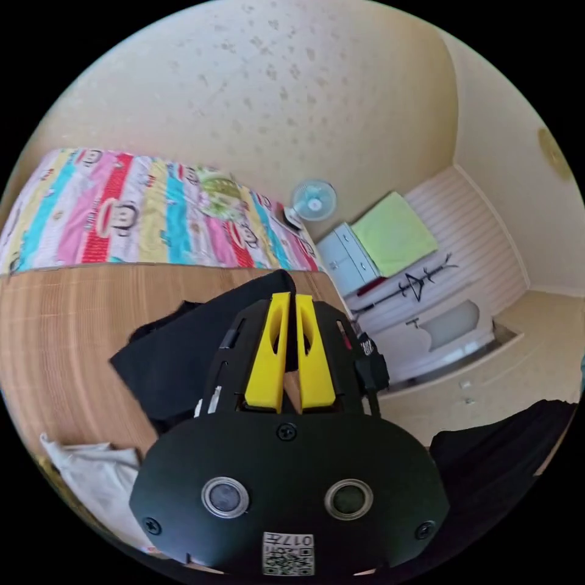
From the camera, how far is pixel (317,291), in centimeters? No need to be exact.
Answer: Estimated at 119 centimeters.
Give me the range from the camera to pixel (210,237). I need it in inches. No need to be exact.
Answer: That's 29 inches.
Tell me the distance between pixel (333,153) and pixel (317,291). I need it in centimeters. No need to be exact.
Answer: approx 122 centimeters
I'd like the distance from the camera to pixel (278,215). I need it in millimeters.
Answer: The camera is 1360 millimeters from pixel (278,215).
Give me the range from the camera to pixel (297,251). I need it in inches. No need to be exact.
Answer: Looks like 50 inches.
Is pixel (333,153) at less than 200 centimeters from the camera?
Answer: Yes.
